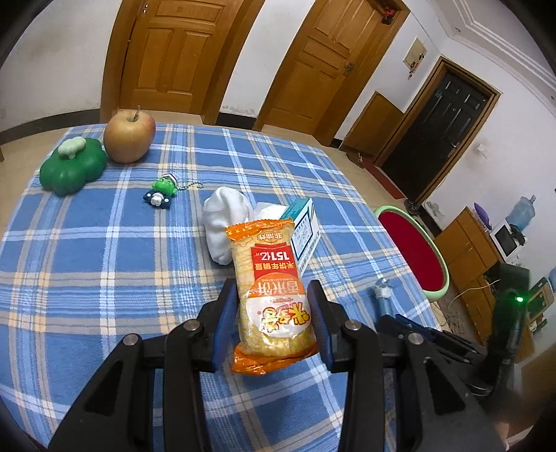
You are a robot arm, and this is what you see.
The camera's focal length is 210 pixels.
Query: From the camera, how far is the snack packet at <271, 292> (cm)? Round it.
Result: about 11 centimetres
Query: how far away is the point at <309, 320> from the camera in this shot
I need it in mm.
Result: about 103 millimetres
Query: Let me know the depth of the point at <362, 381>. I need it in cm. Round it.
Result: about 5 centimetres
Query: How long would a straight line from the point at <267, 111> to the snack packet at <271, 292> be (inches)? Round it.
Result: about 76 inches
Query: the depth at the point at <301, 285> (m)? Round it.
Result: about 0.11 metres
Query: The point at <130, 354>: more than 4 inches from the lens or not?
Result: no
